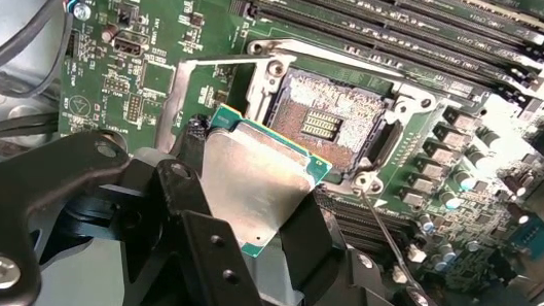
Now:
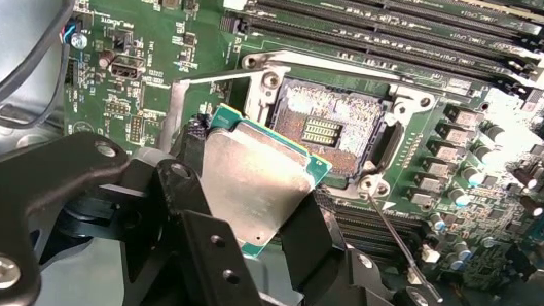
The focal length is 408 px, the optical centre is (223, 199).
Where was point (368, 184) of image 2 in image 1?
[362, 181]
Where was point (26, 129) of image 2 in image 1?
[19, 98]
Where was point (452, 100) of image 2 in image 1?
[454, 103]
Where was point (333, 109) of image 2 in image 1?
[335, 103]
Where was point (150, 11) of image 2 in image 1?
out of view
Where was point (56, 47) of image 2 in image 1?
[57, 16]
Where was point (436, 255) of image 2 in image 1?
[422, 255]
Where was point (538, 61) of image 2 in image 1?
[539, 71]
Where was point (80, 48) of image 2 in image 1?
[83, 20]
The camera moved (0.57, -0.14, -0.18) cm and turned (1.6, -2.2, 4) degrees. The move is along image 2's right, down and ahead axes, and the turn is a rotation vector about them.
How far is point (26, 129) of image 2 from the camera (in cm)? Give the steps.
In image 1: (19, 98)
Lens distortion: small
Corrected for the turn = (19, 98) rotated by (-1.6, 2.2, -4) degrees = (33, 125)
Shift in x = 33 - 26 = 7 px, too small to triangulate
Depth by eye ≈ 25.3 cm
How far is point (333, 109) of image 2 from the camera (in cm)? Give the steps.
In image 1: (335, 103)
Lens distortion: small
Corrected for the turn = (335, 103) rotated by (-1.6, 2.2, -4) degrees = (345, 106)
Shift in x = 345 - 333 = 12 px
Pixels from centre = 345 - 223 = 122 px
Depth = (focal length · move right - pixels from centre · move ahead) / shift = (408 · 0.57 - 122 · (-0.18)) / 12 = (232.56 - (-21.96)) / 12 = 254.52 / 12 = 21.2 cm
